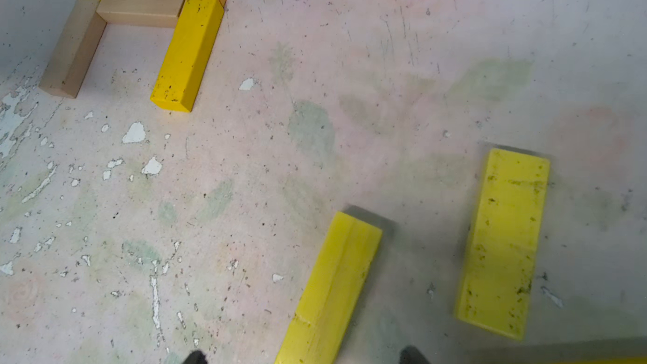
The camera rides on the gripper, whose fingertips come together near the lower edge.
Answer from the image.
Operator: how far do the fingers have to go forward to get to the flat yellow block at (502, 241)
Robot: 7.3 cm
Operator: Does the end effector need a leftward or rightward shift to align with the flat yellow block at (502, 241)?
Robot: right
Operator: Along the line the hand is pointing, how far ahead of the fingertips does the loose yellow block at (327, 304) lie?
Robot: 6.7 cm
Operator: Please report the left/right offset of the loose yellow block at (327, 304) from the gripper.
Robot: 1.7 cm right
